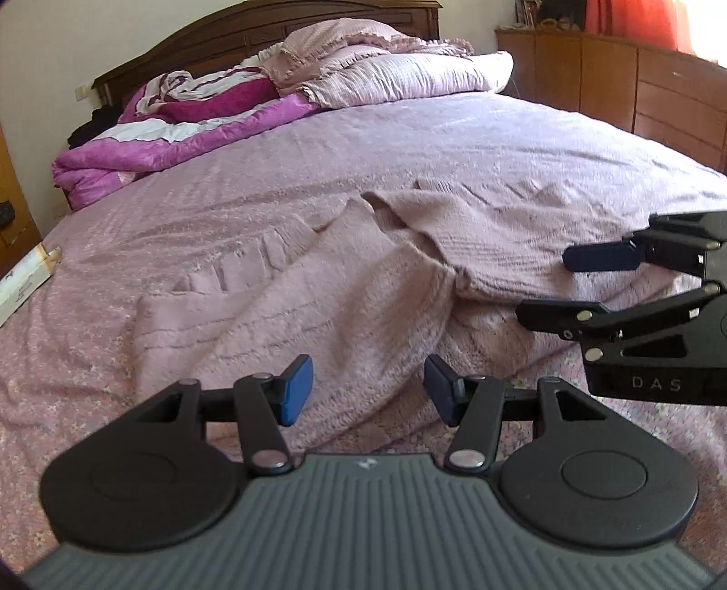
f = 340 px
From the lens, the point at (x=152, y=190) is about 27.3 in away.
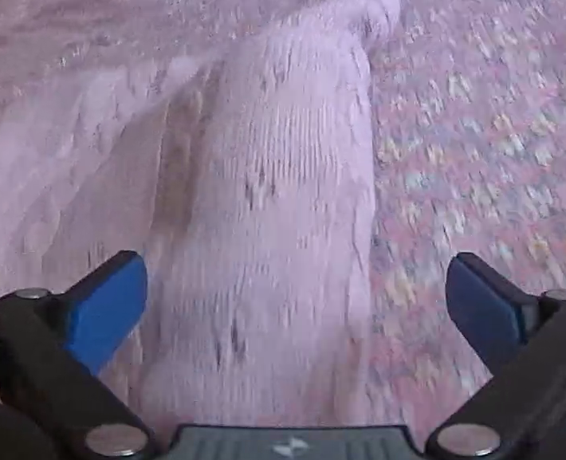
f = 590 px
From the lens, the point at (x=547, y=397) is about 2.7 in away.
